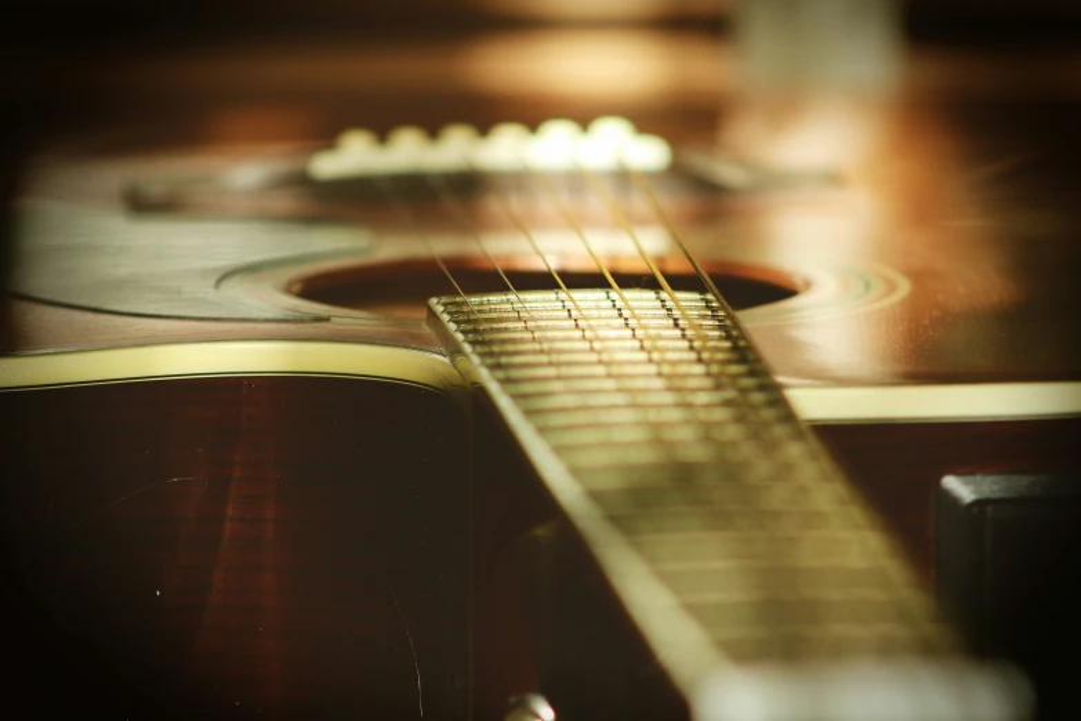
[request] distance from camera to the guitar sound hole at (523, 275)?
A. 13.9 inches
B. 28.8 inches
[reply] A
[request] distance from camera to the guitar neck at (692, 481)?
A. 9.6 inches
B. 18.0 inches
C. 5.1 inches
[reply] A
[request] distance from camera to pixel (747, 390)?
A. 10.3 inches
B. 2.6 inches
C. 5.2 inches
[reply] A
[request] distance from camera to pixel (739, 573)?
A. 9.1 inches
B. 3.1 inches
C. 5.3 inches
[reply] A
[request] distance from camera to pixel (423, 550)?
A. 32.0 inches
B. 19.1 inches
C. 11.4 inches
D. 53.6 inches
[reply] C
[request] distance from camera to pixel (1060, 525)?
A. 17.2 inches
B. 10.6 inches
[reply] B
